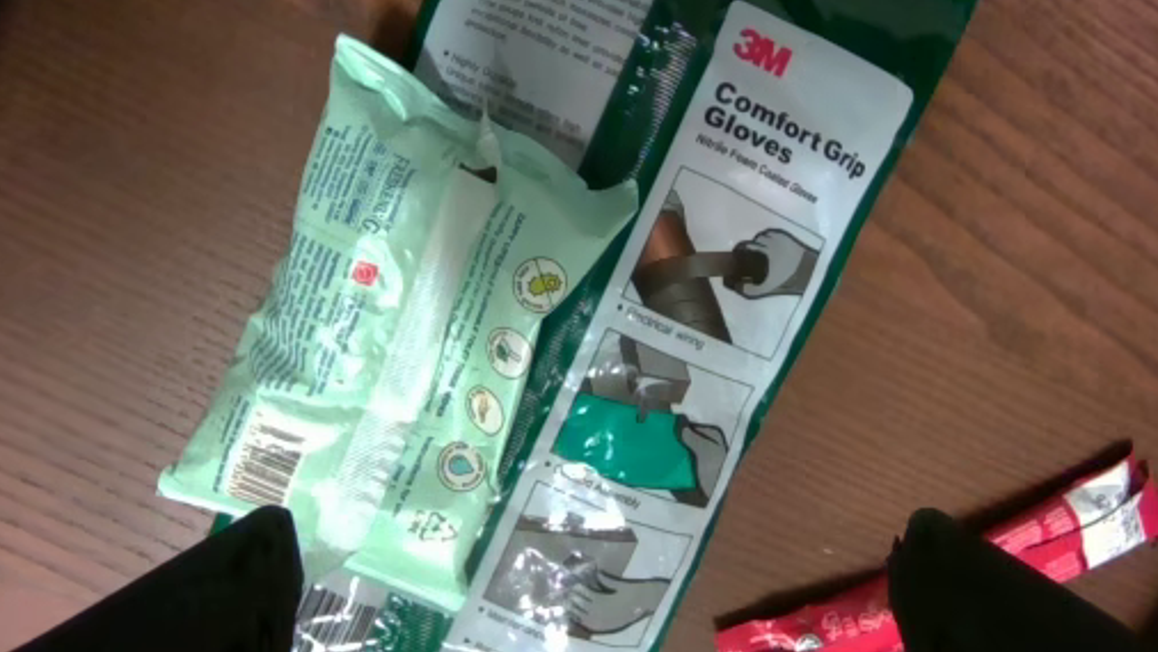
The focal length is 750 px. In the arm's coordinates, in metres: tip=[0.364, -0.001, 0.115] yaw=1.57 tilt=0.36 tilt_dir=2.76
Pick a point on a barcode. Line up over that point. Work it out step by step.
Barcode: at (262, 472)
Spot straight below the gripper: (534, 363)
Error right in the picture ≈ -0.068 m
Error up in the picture ≈ -0.023 m
Picture right, in the arm's axes = (cos(yaw), sin(yaw)) = (cos(1.57), sin(1.57)) = (0.001, 1.000)
Picture up, in the arm's axes = (-sin(yaw), cos(yaw)) = (-1.000, 0.001)
Move = error right × picture right + error up × picture up = -0.068 × (0.001, 1.000) + (-0.023) × (-1.000, 0.001) = (0.023, -0.068) m
New position = tip + move = (0.364, -0.001) + (0.023, -0.068) = (0.387, -0.069) m
Length of the move = √(0.023² + (-0.068)²) = 0.072 m
Lined up to begin with (within 0.02 m)? 0.072 ≥ 0.02, so no
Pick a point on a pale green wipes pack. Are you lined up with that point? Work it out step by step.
Pale green wipes pack: at (435, 259)
Spot straight below the gripper: (534, 363)
Error right in the picture ≈ -0.024 m
Error up in the picture ≈ 0.030 m
Picture right, in the arm's axes = (cos(yaw), sin(yaw)) = (cos(1.57), sin(1.57)) = (0.001, 1.000)
Picture up, in the arm's axes = (-sin(yaw), cos(yaw)) = (-1.000, 0.001)
Move = error right × picture right + error up × picture up = -0.024 × (0.001, 1.000) + 0.030 × (-1.000, 0.001) = (-0.030, -0.024) m
New position = tip + move = (0.364, -0.001) + (-0.030, -0.024) = (0.334, -0.025) m
Length of the move = √((-0.030)² + (-0.024)²) = 0.038 m
Lined up (within 0.02 m)? 0.038 ≥ 0.02, so no
